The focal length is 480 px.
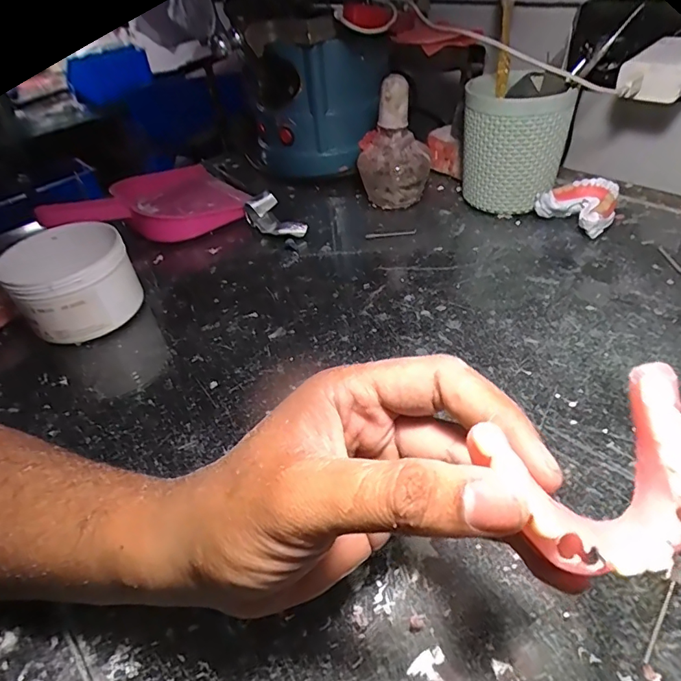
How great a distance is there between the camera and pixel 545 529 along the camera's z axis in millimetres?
127

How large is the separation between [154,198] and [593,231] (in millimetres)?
514

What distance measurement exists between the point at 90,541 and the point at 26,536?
0.094 ft

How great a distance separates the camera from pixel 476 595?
217 millimetres

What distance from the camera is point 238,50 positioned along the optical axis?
1.527 feet

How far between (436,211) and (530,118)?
121mm

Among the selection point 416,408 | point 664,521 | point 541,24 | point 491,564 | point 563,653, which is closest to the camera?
point 664,521

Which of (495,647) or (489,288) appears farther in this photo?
(489,288)

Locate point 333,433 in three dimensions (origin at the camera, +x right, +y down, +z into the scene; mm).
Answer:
(-3, 33, 168)

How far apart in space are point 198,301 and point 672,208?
0.450m

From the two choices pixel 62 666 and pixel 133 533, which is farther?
pixel 62 666

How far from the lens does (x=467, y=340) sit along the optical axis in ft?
1.123

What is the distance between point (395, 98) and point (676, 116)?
0.904ft

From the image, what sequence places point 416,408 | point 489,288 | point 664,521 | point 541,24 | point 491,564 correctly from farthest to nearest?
point 541,24
point 489,288
point 491,564
point 416,408
point 664,521

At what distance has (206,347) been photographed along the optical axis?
366 mm

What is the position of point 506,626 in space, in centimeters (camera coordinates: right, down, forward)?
(7.2, 12.4, 20.7)

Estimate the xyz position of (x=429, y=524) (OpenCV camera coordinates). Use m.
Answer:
(0.024, 0.050, 0.129)

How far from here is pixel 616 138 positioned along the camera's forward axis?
505mm

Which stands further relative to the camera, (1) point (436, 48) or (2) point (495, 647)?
(1) point (436, 48)

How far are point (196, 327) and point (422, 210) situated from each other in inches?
10.43

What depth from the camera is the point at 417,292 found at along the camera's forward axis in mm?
392

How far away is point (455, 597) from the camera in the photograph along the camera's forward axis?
0.712 ft

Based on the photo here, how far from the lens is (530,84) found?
39.8 centimetres
